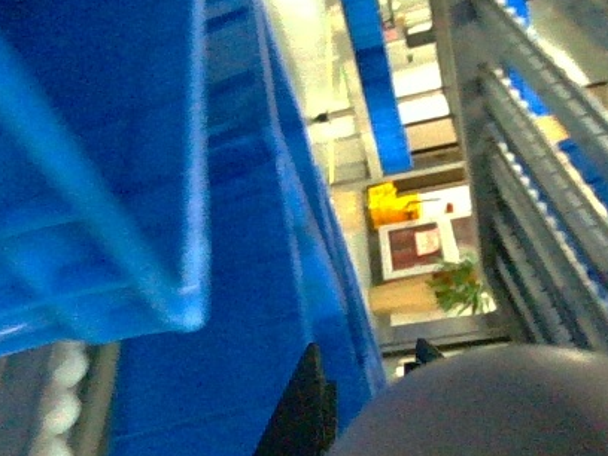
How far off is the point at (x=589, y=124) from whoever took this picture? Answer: Roughly 25.5 in
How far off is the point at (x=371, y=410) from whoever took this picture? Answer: Roughly 3.6 in
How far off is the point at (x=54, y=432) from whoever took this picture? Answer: Roughly 15.1 in
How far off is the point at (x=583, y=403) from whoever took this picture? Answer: Roughly 3.0 in
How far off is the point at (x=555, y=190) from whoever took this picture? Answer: Roughly 31.9 in
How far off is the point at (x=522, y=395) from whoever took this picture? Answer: Roughly 3.2 in
